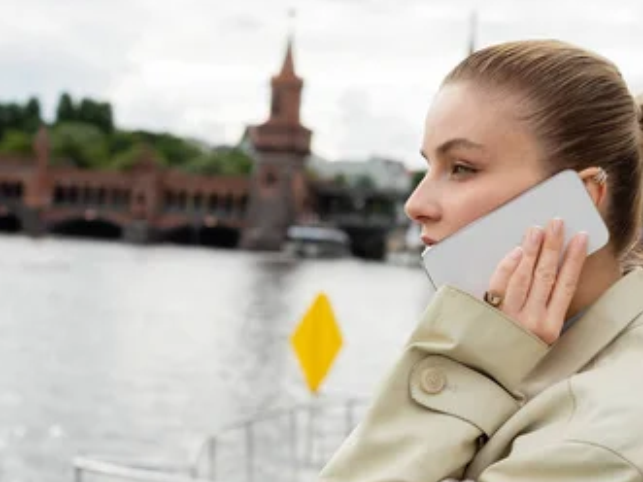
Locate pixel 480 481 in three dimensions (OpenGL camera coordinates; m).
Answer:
(0.14, -0.22, -1.41)

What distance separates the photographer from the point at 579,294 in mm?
1553

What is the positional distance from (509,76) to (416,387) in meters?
0.33

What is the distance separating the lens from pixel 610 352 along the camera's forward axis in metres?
1.50

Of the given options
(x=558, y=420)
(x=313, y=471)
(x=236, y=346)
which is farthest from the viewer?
(x=236, y=346)

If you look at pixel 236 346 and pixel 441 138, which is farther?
pixel 236 346

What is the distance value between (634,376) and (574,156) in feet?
0.77

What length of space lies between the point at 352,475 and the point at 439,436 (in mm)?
87

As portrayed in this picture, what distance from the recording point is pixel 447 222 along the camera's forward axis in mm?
1544

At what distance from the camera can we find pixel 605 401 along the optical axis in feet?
4.57

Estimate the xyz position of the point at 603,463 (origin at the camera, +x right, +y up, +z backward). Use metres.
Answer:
(0.24, -0.19, -1.34)

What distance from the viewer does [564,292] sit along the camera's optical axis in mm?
1459

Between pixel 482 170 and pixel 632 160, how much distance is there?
0.16 meters

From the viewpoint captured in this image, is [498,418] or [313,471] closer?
[498,418]

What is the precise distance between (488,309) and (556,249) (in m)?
0.09

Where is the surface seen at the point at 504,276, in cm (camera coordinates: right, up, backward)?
(17, -3, -146)

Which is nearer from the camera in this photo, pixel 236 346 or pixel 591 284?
pixel 591 284

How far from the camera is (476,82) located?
1.55 m

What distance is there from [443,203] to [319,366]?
8.41 metres

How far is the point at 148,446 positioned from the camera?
23.1 metres

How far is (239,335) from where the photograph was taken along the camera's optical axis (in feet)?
144

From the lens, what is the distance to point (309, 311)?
32.4ft

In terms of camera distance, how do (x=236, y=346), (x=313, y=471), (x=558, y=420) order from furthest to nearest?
(x=236, y=346)
(x=313, y=471)
(x=558, y=420)
